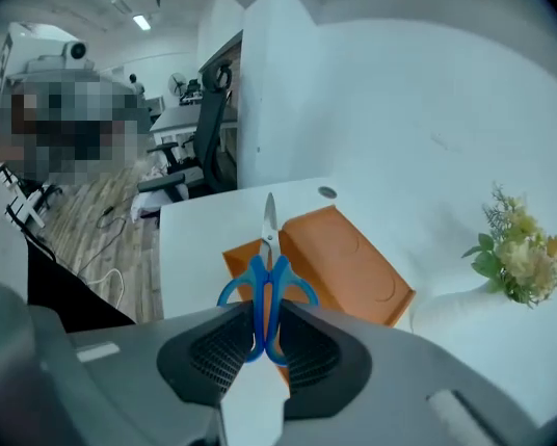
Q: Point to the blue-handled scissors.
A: column 266, row 281
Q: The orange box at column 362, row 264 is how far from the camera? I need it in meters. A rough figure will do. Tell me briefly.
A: 0.27 meters or so.
